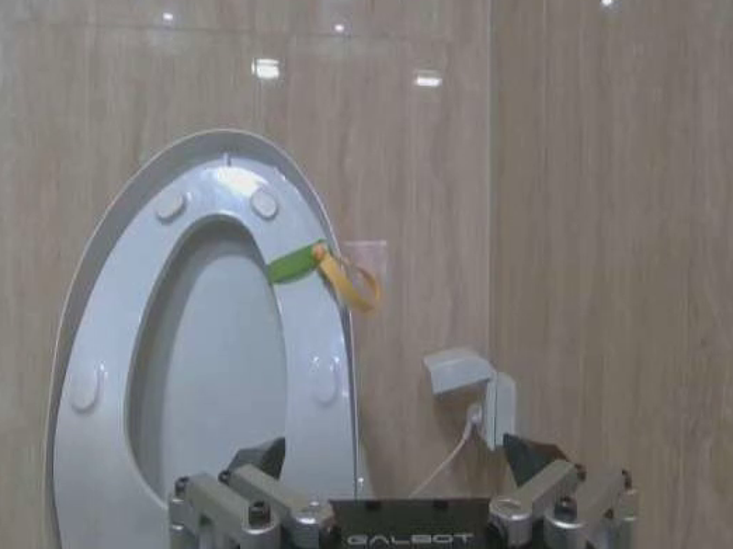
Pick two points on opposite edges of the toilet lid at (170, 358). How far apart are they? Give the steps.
Real span: about 36.5 cm
Edges: (55, 364), (351, 351)
Span in the image = sqrt((351 - 55)^2 + (364 - 351)^2) = 296 px
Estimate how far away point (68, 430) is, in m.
0.549
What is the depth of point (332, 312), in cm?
59.7
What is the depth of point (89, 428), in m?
0.551
